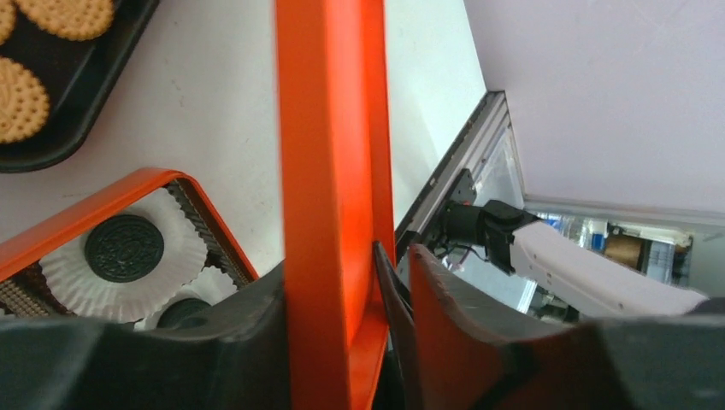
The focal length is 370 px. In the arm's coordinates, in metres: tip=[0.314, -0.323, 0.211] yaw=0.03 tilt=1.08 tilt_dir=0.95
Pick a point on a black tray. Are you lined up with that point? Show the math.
Black tray: at (76, 67)
Spot straight below the gripper: (186, 215)
Offset right in the picture ≈ -0.052 m
Offset up in the picture ≈ 0.097 m
Picture right, in the arm's axes = (cos(yaw), sin(yaw)) = (cos(0.03), sin(0.03)) = (1.000, 0.030)
Picture up, in the arm's axes = (-sin(yaw), cos(yaw)) = (-0.030, 1.000)
Move = offset right * picture right + offset up * picture up = -0.052 * (1.000, 0.030) + 0.097 * (-0.030, 1.000) = (-0.055, 0.095) m
New position = tip + move = (0.314, -0.323) + (-0.055, 0.095) = (0.259, -0.228) m
Length of the move = sqrt((-0.055)^2 + 0.095^2) = 0.110 m
Lined up (within 0.02 m)? 0.110 >= 0.02, so no
